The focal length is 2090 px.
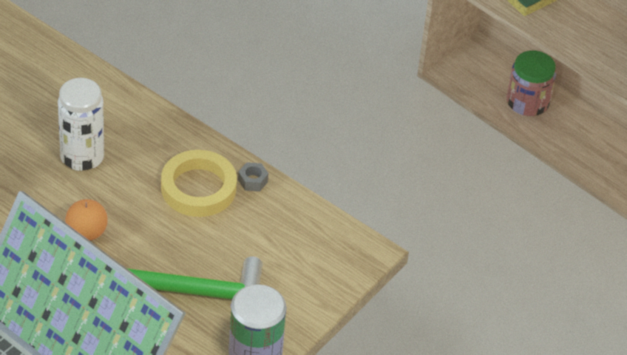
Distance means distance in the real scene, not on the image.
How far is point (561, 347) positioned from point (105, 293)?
49.58 inches

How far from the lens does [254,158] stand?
3114 millimetres

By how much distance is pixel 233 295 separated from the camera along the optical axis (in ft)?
9.57

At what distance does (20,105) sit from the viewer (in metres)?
3.15

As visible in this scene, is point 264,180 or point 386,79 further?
point 386,79

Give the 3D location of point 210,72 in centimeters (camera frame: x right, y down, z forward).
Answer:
(-20.7, -21.0, 418.4)

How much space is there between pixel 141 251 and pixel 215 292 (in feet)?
0.45

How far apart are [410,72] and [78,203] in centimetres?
138.7

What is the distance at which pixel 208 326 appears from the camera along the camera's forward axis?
2.90 meters

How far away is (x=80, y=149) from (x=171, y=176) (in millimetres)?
139

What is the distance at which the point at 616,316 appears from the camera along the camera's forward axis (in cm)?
383.5

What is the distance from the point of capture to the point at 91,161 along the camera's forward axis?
10.037 feet

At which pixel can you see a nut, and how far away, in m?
[251,182], 3.055 m

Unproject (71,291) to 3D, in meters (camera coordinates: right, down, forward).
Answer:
(-0.324, 0.152, 2.791)

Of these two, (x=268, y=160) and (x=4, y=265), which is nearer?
(x=4, y=265)

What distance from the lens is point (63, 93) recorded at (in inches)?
117.53

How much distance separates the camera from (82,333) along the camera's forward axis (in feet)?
9.14

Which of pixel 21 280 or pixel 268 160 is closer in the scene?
pixel 21 280
